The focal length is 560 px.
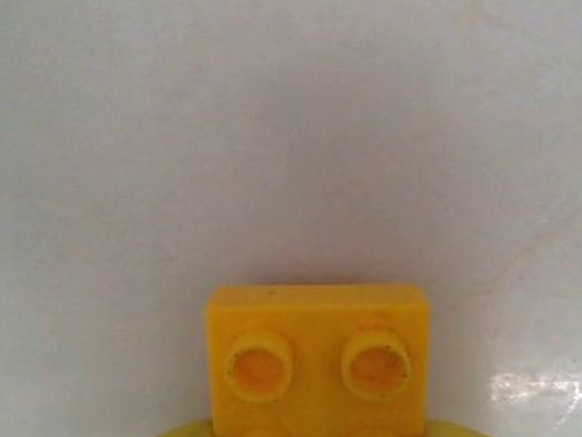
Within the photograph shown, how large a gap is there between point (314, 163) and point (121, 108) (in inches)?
1.32

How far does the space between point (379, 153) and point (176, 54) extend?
3.7cm

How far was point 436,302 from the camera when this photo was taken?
0.316ft

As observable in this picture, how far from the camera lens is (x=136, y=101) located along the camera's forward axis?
0.09 metres

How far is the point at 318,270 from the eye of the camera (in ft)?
0.32

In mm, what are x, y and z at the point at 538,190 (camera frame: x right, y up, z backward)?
(41, 5, -91)

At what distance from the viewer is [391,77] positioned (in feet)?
0.29

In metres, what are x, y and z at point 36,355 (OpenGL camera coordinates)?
(-0.048, -0.026, -0.105)

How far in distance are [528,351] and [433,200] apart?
3.3 cm

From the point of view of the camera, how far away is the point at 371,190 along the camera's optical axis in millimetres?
94

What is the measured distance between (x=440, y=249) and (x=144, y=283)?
53 mm

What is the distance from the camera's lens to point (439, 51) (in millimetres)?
89

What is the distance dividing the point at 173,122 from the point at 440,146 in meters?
0.04

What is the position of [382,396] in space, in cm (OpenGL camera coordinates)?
(1.3, -2.5, -7.7)

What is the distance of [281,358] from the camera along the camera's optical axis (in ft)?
0.25

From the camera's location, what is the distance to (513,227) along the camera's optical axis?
0.09 m

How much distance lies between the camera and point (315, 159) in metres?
0.09

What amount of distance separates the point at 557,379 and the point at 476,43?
6.0 cm
